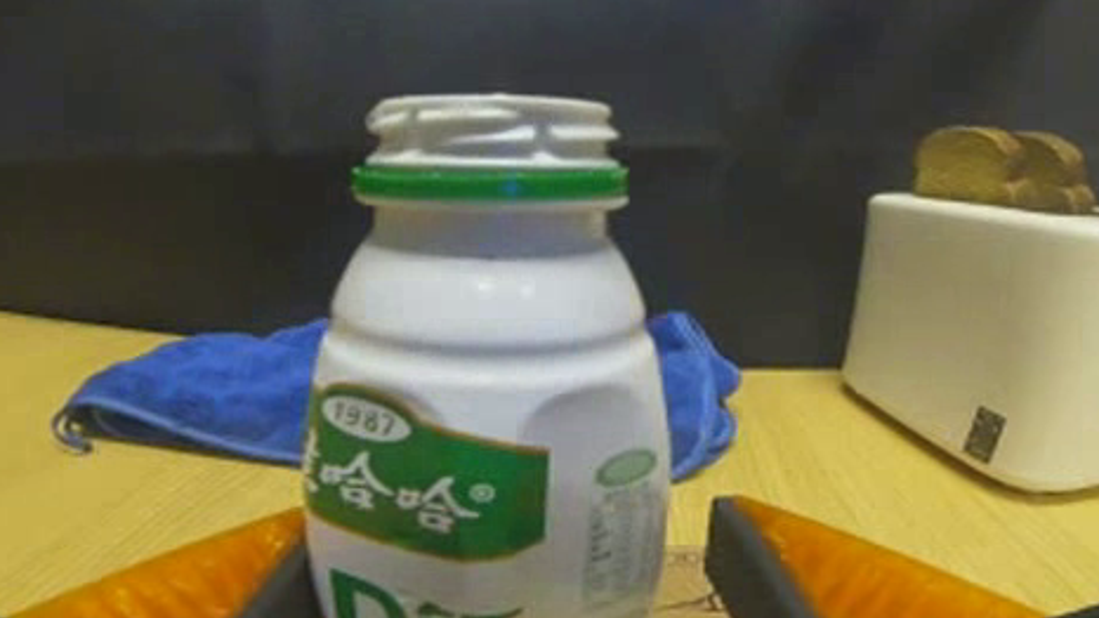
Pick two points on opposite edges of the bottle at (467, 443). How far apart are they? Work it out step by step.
True span ~ 5.7 cm
Endpoints: (307, 443), (668, 443)
Span in pixels = 668 - 307 = 361 px
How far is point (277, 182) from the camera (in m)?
0.472
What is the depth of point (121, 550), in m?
0.235
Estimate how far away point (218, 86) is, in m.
0.454
